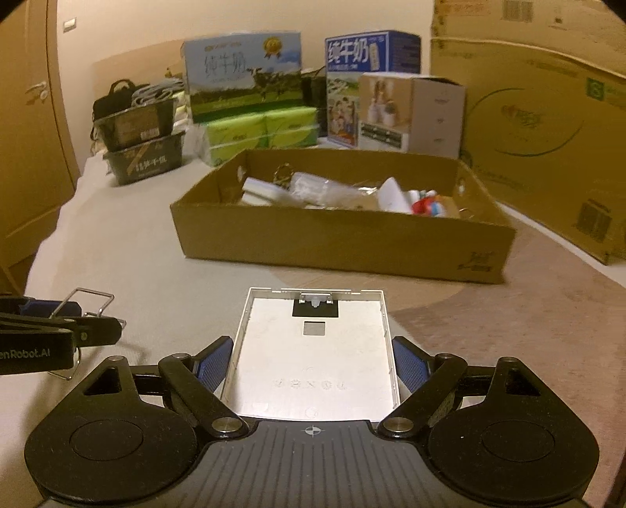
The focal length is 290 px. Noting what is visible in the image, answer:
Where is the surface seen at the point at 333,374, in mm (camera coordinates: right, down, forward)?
(9, 48, 128)

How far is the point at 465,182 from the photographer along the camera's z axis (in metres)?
0.353

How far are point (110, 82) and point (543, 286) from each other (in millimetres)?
1876

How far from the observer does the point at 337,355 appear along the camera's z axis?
136 mm

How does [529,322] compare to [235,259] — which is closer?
[529,322]

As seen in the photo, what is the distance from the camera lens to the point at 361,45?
457mm

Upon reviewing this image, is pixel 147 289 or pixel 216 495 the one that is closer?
pixel 216 495

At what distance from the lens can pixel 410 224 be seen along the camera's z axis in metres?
0.231

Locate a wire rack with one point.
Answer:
[91, 296]

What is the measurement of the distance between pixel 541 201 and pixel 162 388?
497 millimetres

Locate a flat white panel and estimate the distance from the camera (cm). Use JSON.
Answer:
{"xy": [313, 351], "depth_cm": 13.8}

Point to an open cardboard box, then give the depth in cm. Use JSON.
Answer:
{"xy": [333, 242], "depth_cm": 25.6}

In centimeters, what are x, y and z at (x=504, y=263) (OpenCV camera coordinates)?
(18.3, -0.7, 23.8)

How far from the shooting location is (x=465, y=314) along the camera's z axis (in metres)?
0.227

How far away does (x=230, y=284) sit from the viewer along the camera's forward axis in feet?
0.872

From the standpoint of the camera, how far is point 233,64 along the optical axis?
50.5 centimetres

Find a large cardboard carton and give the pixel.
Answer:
(548,129)

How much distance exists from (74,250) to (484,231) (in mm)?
523

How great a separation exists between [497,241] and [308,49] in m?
1.906

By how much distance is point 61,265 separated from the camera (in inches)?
11.98

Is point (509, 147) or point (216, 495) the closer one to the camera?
point (216, 495)
